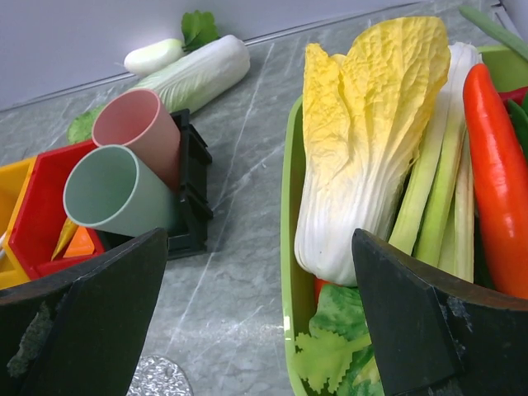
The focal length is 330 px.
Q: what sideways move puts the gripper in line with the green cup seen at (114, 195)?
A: Left 171 mm
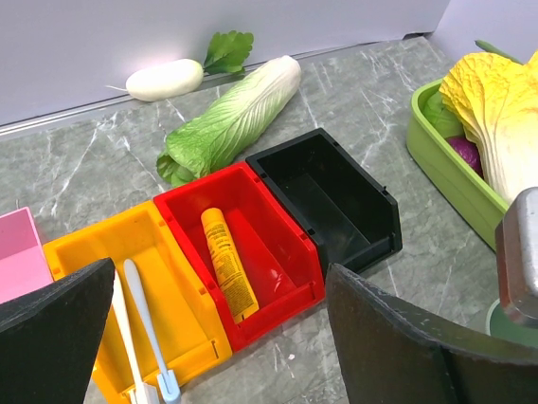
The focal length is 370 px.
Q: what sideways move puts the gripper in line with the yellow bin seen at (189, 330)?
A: Left 43 mm
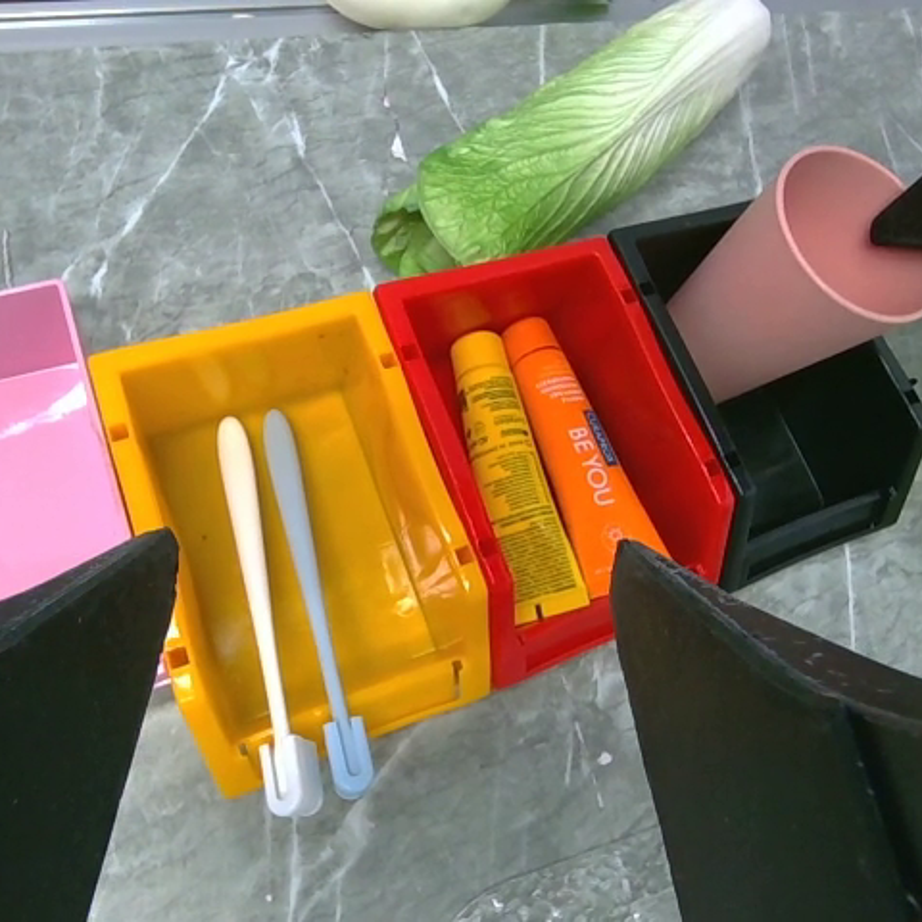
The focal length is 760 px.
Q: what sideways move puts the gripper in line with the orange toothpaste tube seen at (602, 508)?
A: Right 89 mm
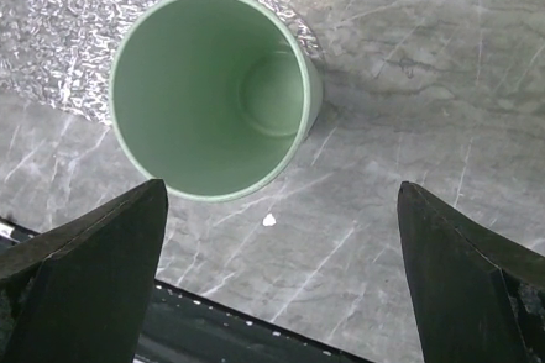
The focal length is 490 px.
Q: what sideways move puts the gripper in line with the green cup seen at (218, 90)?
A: Left 44 mm
